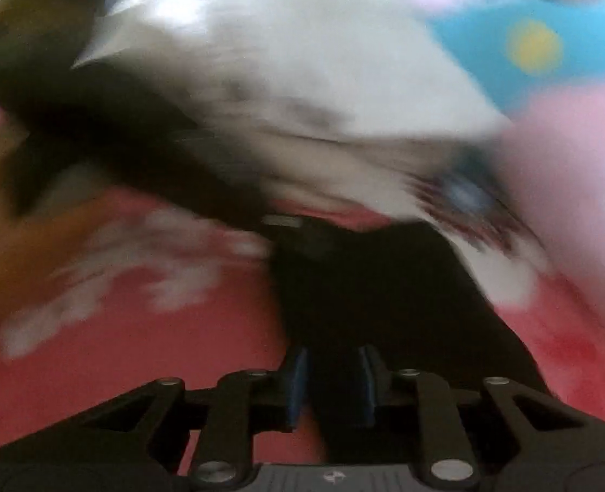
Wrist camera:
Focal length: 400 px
Where along the depth axis is the surface at 398,253, counting from the camera in inches?
=> 10.2 inches
What's the distance to the surface at 507,305 from the camera position in inches?
=> 9.9 inches
Can you tell if the surface at 535,128 is closer to the camera than the surface at 455,231?
=> yes
Let me know the depth of the surface at 567,392. (Unit: inches)
=> 8.2 inches
The surface at 284,28 — depth in inches?
=> 9.5 inches
